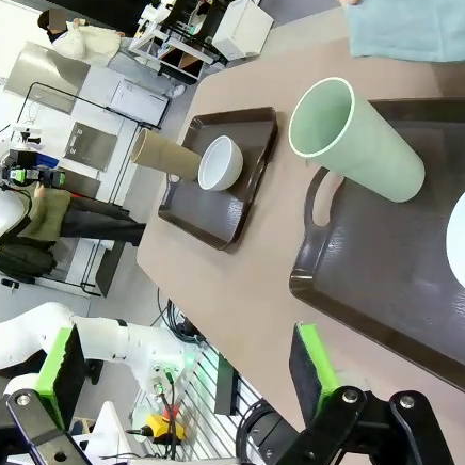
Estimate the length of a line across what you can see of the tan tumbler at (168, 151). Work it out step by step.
True size ≈ 7.4 cm
Opposite edges: (162, 171), (172, 140)
Size in pixels = sqrt((172 - 162)^2 + (171 - 140)^2) = 33 px
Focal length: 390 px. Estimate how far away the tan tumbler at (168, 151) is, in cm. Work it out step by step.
Distance from the camera = focal length * true size / size in pixels = 390 * 7.4 / 33 = 87.5 cm
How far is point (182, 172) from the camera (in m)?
0.915
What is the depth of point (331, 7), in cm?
209.0
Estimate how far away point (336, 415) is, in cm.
8.5
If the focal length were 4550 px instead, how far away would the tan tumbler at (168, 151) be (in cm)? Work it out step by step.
Distance from the camera = focal length * true size / size in pixels = 4550 * 7.4 / 33 = 1020.3 cm
